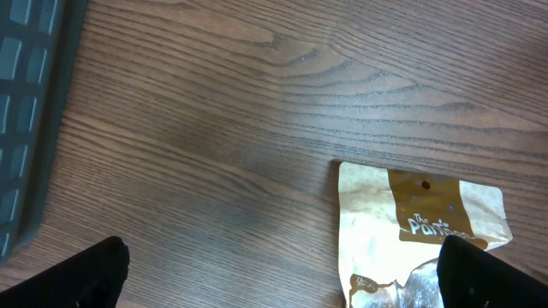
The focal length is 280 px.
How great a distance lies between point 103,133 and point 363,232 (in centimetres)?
24.8

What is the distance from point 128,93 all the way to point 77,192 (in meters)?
0.106

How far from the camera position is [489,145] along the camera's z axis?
9.85 inches

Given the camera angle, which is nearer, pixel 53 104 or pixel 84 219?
pixel 53 104

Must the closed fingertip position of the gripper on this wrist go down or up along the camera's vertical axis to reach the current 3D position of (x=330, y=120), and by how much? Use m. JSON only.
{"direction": "up", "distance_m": 0.065}

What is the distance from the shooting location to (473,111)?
0.247 metres

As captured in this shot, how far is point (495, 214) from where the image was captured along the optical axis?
0.243 meters

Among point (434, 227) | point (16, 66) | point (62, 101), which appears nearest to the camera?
point (16, 66)

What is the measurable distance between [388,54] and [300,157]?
0.389ft

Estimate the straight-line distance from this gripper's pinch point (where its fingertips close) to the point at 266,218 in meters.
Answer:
0.167

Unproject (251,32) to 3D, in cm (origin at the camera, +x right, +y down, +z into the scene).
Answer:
(-2.1, -10.7, 24.1)

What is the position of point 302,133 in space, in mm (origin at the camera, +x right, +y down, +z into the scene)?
(24, -20, 251)

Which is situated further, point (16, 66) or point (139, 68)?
point (139, 68)

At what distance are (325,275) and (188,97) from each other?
211mm

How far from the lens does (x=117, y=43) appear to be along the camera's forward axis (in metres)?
0.243

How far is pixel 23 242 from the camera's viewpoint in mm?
256

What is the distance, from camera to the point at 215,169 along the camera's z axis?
0.255 metres

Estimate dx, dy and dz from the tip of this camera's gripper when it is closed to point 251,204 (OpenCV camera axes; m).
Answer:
(-0.021, 0.013, 0.164)

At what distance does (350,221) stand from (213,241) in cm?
12.8

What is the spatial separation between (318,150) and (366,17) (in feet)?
0.400

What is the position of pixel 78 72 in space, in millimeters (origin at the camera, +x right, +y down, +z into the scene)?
(-177, -74, 246)

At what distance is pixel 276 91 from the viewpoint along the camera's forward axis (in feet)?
0.810

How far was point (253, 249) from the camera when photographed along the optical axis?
0.866ft

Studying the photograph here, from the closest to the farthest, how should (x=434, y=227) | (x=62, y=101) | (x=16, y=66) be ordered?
1. (x=16, y=66)
2. (x=434, y=227)
3. (x=62, y=101)

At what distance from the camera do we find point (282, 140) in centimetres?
25.2

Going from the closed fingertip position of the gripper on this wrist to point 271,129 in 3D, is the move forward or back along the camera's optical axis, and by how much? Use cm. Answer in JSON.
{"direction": "forward", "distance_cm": 15.6}
